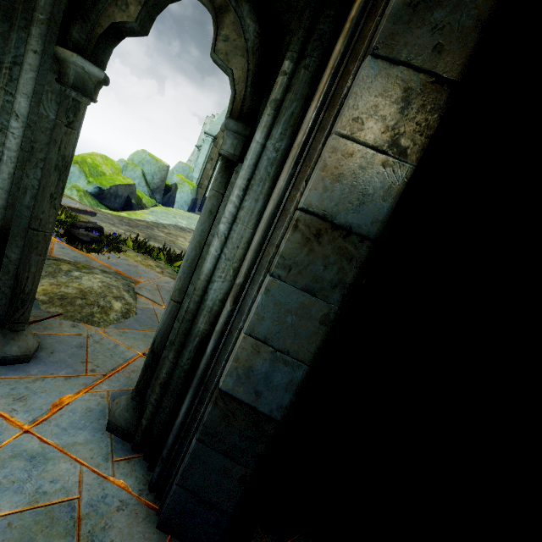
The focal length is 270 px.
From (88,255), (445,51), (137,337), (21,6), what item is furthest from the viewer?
(88,255)

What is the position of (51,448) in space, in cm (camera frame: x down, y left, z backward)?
(110, 136, -167)

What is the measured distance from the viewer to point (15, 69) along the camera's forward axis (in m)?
1.66

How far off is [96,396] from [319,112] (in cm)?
252

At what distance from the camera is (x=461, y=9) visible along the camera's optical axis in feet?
3.20

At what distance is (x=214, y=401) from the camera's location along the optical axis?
4.45 feet

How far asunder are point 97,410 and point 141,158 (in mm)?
17210

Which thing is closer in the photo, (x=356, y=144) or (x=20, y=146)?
(x=356, y=144)

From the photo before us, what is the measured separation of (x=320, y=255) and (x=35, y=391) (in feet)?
7.49

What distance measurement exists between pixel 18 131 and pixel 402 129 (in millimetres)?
2235

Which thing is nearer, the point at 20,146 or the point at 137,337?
the point at 20,146

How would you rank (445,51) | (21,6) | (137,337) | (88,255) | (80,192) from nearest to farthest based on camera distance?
1. (445,51)
2. (21,6)
3. (137,337)
4. (88,255)
5. (80,192)

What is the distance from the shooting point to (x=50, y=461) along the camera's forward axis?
1610mm

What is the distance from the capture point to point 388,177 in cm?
109

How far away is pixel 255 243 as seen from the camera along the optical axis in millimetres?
1360

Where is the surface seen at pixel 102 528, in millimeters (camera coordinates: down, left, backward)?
(1360, 886, -1429)

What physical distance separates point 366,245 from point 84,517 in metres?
2.01

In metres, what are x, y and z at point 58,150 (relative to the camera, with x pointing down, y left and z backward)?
(-0.80, 1.42, -1.81)

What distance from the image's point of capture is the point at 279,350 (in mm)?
1262

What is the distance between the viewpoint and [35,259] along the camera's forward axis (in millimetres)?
1980

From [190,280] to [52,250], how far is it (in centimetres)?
363

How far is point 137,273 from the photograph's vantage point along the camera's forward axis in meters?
4.62

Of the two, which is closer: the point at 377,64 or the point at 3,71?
the point at 377,64
